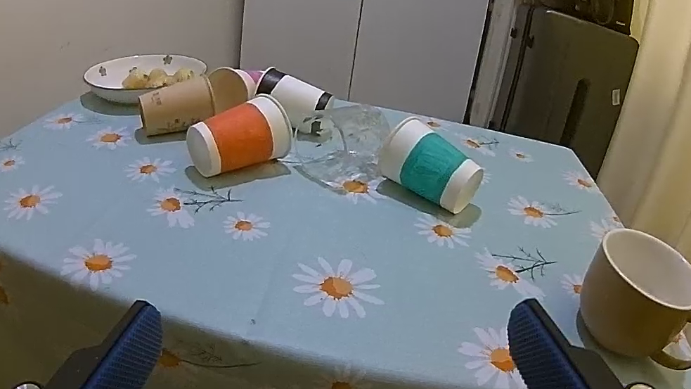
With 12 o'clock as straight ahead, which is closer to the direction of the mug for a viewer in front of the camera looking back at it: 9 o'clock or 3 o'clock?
9 o'clock
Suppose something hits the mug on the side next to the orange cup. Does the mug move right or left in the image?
right
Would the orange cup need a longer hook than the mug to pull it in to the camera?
yes
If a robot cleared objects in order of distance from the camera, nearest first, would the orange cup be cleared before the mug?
no
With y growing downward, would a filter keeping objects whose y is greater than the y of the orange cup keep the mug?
yes
